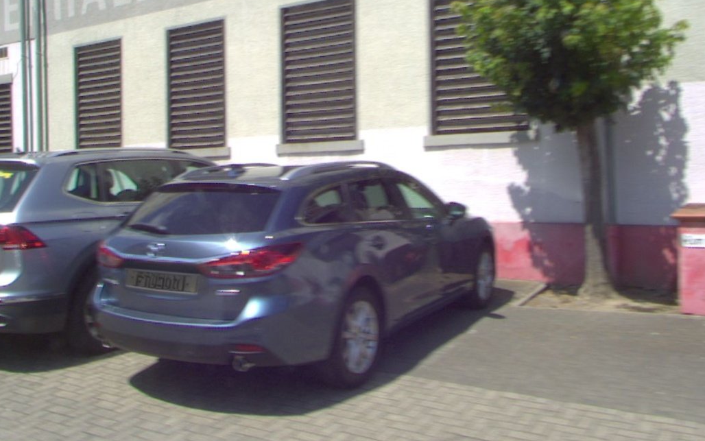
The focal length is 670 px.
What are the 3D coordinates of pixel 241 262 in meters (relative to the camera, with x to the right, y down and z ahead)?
(-0.66, 0.24, 3.95)

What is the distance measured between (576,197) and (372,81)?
3.11 meters

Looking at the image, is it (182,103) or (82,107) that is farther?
(82,107)

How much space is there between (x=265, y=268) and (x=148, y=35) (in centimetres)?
890

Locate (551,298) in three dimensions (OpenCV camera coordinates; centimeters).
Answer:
(225, 84, 790)

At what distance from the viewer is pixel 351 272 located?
4.37 m

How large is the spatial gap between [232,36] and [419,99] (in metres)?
3.45

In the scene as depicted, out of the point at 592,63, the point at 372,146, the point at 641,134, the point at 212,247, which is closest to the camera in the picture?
the point at 212,247

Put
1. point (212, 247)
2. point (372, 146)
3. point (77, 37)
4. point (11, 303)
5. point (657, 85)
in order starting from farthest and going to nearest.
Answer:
point (77, 37), point (372, 146), point (657, 85), point (11, 303), point (212, 247)

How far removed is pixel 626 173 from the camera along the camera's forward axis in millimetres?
8046

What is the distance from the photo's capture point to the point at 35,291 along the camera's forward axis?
16.0ft

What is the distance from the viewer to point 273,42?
33.7 feet

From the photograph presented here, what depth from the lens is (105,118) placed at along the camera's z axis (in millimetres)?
12396

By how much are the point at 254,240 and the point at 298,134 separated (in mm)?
6539

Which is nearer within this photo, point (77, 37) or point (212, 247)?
point (212, 247)

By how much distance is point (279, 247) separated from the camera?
3992mm

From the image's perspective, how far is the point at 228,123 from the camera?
10.7 meters

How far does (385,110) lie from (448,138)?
1008 millimetres

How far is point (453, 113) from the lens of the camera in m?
9.11

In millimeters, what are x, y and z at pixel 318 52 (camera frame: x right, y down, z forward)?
(-522, -2444, 10074)

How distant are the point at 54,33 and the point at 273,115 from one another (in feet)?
18.5

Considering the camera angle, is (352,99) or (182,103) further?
(182,103)

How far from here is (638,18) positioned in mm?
6319
